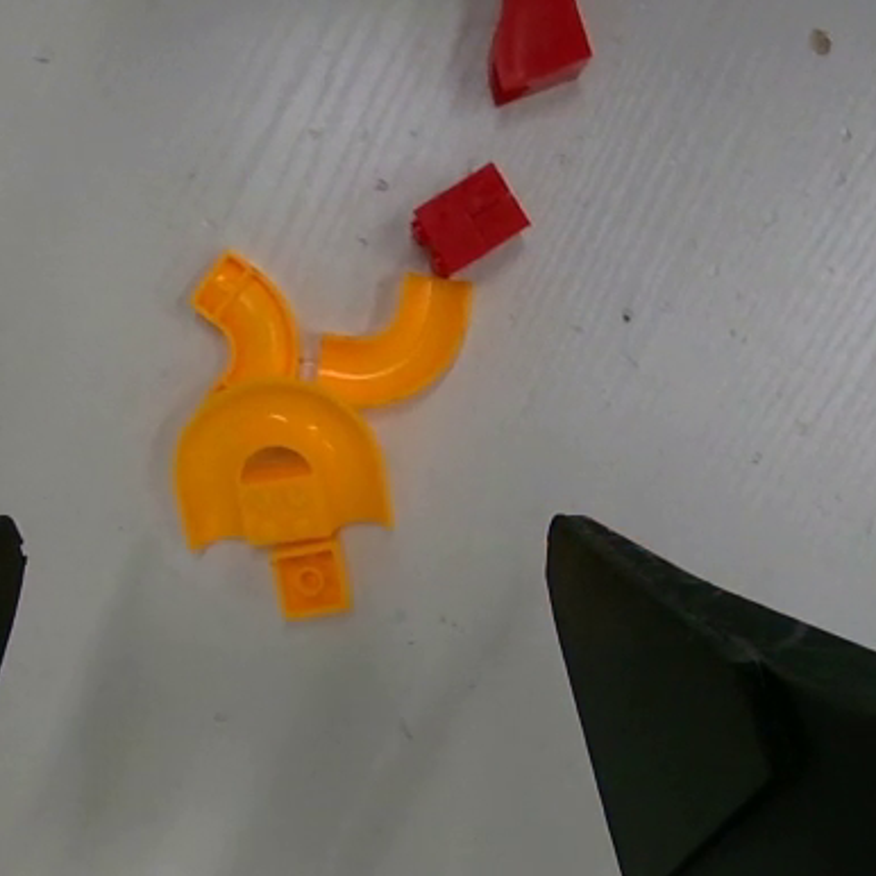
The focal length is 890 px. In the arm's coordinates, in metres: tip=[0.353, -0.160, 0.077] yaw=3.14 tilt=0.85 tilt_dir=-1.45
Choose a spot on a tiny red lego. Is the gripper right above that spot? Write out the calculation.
Tiny red lego: pixel (473, 216)
Spot straight below the gripper: (315, 499)
Error right in the image ≈ 0.034 m
Error up in the image ≈ 0.061 m
Image right, in the arm's axes = (cos(yaw), sin(yaw)) = (cos(3.14), sin(3.14)) = (-1.000, 0.002)
Image up, in the arm's axes = (-sin(yaw), cos(yaw)) = (-0.002, -1.000)
Move = error right × image right + error up × image up = 0.034 × (-1.000, 0.002) + 0.061 × (-0.002, -1.000) = (-0.034, -0.061) m
Target = tip + move = (0.353, -0.160) + (-0.034, -0.061) = (0.319, -0.221) m
Length of the move = √((-0.034)² + (-0.061)²) = 0.070 m
Lined up (within 0.02 m)? 0.070 ≥ 0.02, so no
